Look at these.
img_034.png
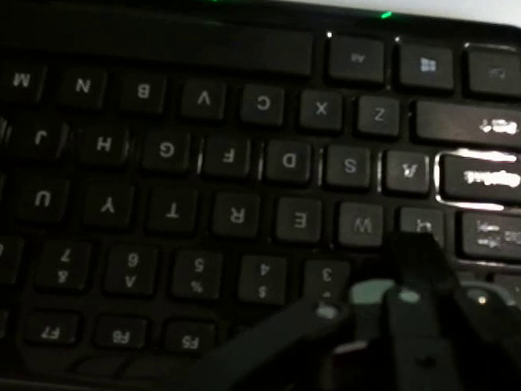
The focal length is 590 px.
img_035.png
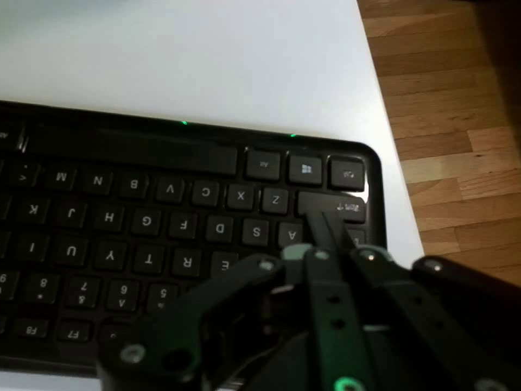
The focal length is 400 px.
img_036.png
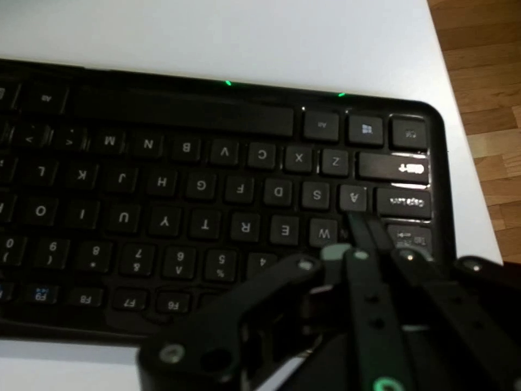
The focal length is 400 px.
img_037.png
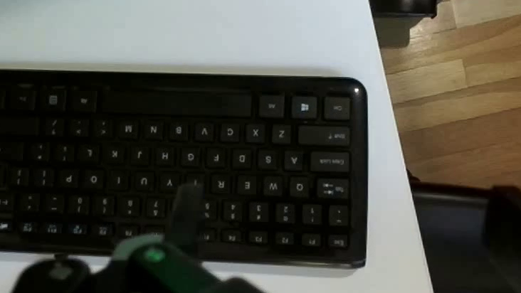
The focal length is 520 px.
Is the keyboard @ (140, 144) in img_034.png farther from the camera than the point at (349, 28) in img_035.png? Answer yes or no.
no
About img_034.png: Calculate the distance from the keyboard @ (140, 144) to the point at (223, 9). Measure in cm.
approx. 5.7 centimeters
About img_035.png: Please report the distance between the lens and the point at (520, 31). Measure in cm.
approx. 121.5 centimeters
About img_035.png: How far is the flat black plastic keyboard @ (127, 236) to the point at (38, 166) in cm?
approx. 6.2 centimeters
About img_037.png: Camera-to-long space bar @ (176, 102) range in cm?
approx. 38.8 centimeters
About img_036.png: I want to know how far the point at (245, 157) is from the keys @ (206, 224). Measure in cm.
approx. 4.0 centimeters
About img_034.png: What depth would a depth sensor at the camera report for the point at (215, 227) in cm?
approx. 17.7 centimeters
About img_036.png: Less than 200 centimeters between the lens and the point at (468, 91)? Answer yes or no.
yes
